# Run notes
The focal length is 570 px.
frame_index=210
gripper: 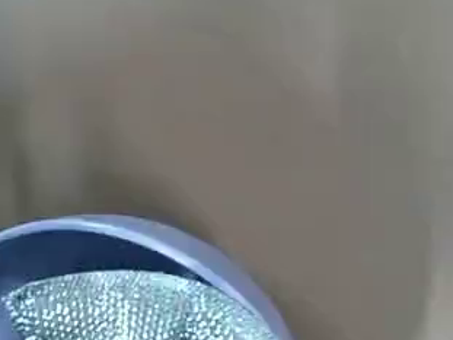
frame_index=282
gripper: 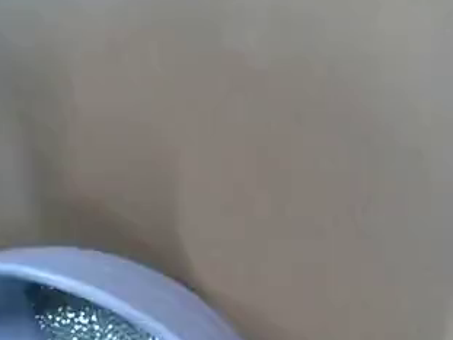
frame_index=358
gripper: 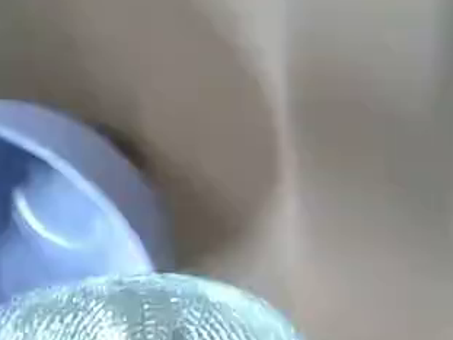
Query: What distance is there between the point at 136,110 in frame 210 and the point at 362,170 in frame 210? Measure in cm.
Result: 8.6cm
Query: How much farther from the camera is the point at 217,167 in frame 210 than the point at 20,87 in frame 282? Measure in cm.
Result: 3.2cm
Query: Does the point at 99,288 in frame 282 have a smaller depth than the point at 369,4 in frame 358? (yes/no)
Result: yes
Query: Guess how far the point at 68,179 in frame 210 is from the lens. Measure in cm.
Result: 22.7cm
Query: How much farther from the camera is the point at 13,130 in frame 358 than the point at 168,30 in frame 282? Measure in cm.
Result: 2.9cm
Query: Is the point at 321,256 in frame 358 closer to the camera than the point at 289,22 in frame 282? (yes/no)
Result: no
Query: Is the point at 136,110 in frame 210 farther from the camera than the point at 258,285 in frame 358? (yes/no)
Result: no
